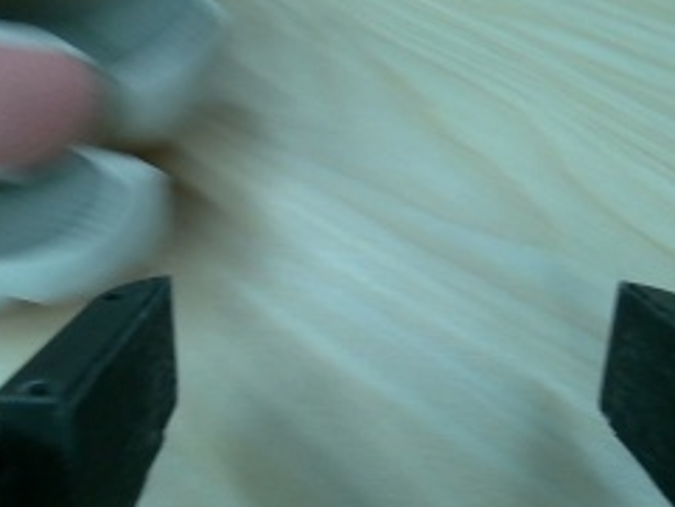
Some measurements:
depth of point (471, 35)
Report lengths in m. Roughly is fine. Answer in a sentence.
Looking through the camera, point (471, 35) is about 0.16 m away.
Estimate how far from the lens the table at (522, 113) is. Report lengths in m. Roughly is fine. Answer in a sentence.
The depth of the table at (522, 113) is 0.15 m.
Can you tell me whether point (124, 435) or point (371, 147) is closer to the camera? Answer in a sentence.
Point (124, 435) and point (371, 147) differ in depth, and the closer of them is point (124, 435).
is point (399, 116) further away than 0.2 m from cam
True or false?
false
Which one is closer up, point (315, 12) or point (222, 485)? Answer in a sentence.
Out of point (315, 12) and point (222, 485), closest to the camera is point (222, 485).
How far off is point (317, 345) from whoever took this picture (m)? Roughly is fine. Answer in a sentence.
The estimated depth of point (317, 345) from the camera is 0.12 m.
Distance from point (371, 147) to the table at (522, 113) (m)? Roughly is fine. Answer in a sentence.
The vector from the table at (522, 113) to point (371, 147) has a length of 0.04 m.
